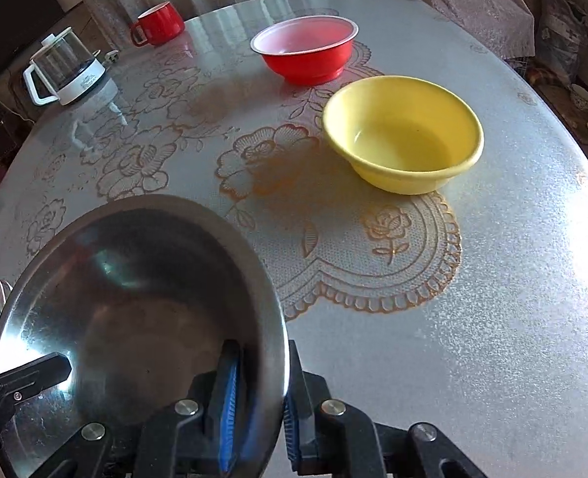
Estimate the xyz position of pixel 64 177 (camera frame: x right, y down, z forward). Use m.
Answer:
(-0.327, -0.100, 0.343)

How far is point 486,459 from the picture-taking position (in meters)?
0.11

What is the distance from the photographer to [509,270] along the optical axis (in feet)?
0.55

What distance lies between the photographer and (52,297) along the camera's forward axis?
0.14 metres

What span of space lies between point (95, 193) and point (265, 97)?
22.3cm

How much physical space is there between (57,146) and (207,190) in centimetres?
40.9

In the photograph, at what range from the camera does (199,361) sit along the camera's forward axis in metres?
0.14

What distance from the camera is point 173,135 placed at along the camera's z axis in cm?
31.0

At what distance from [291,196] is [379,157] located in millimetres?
77

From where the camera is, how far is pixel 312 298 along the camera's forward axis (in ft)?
0.61

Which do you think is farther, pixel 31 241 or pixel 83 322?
pixel 31 241

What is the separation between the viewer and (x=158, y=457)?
0.166 feet

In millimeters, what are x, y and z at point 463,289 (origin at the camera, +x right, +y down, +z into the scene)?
(108, 29, 169)

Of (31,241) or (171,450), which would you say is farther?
(31,241)

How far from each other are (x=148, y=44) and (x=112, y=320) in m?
0.70

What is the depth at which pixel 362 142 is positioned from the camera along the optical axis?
0.23m
